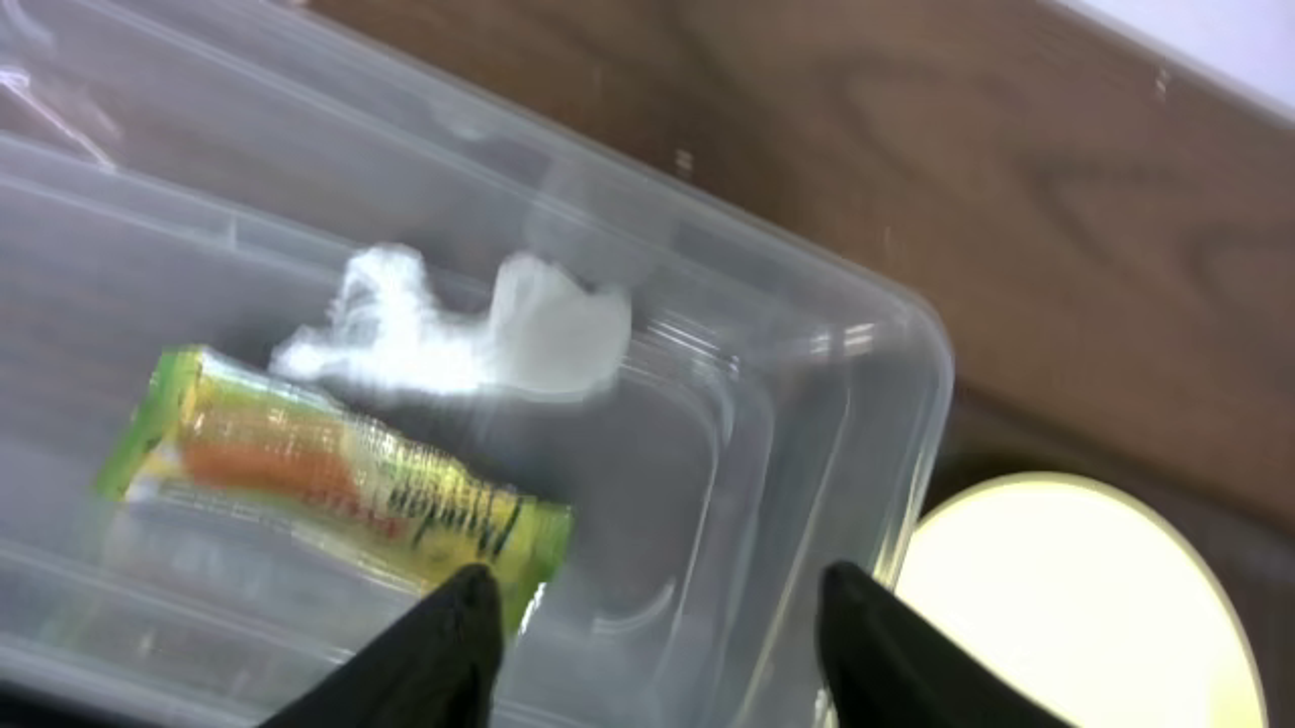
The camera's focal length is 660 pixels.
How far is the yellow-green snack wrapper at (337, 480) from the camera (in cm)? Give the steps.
Real span ≈ 13.5 cm
Endpoints: (136, 415), (563, 555)
Span in pixels = √((563 - 136)² + (555 - 415)²) = 449 px
Distance = focal length · real span / span in pixels = 660 · 13.5 / 449 = 19.8 cm
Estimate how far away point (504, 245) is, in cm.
24.9
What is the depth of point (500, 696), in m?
0.22
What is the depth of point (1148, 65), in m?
0.34
